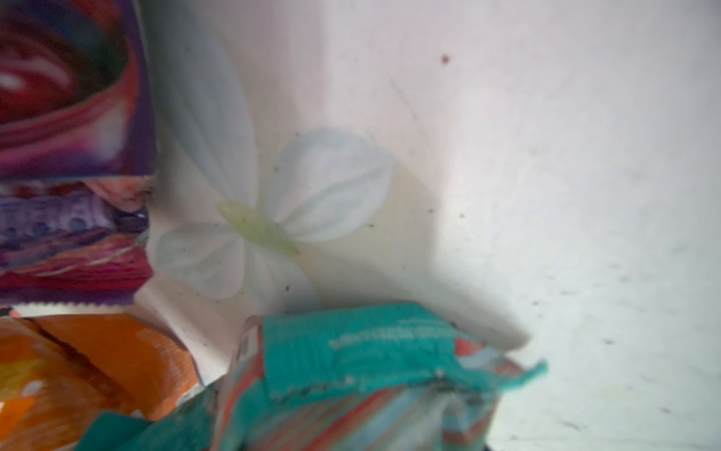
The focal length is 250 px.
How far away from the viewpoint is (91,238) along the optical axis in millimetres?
74

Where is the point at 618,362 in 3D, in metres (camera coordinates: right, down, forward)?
(0.075, 0.032, 0.071)

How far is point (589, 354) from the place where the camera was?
0.237ft

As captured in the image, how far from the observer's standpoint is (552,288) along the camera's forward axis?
2.60 inches

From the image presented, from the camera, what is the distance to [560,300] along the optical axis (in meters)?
0.067

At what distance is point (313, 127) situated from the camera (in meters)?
0.065

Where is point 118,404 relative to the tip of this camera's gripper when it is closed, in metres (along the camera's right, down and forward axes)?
(-0.102, 0.017, 0.015)

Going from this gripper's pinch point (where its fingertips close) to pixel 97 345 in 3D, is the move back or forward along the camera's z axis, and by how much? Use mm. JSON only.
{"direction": "forward", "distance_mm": 30}

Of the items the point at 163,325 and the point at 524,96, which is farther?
the point at 163,325

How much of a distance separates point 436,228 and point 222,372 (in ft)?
0.516

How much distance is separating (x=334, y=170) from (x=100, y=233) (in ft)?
0.236

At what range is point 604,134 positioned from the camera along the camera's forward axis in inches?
1.92

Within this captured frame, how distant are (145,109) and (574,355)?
132mm

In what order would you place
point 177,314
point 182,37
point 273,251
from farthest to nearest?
point 177,314 → point 273,251 → point 182,37

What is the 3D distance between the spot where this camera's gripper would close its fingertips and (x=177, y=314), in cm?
10.4

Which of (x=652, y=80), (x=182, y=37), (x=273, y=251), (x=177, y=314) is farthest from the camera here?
(x=177, y=314)

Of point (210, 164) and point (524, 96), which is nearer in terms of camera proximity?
point (524, 96)

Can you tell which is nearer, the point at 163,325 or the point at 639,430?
the point at 639,430

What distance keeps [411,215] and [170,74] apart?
76 millimetres

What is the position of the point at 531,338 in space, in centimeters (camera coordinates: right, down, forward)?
(5.4, 2.8, 7.5)

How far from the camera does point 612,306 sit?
0.064m

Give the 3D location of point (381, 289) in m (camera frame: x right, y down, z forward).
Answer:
(0.009, 0.016, 0.084)

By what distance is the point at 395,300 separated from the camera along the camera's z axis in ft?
0.278

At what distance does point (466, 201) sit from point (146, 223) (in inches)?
4.11

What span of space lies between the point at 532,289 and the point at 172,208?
0.404 ft

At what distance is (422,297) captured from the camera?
8.1 centimetres

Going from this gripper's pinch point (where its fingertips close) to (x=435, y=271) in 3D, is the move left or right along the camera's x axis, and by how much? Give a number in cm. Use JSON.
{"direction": "right", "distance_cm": 2.5}
